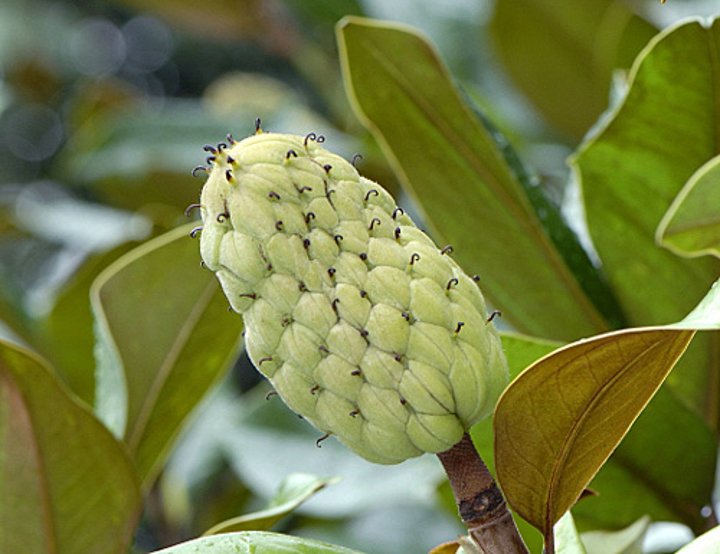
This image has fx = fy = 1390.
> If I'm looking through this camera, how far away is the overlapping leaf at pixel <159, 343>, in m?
0.412 meters
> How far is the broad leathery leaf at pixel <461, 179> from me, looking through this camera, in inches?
14.7 inches
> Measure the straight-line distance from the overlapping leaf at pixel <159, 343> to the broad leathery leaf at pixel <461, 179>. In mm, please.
105 millimeters
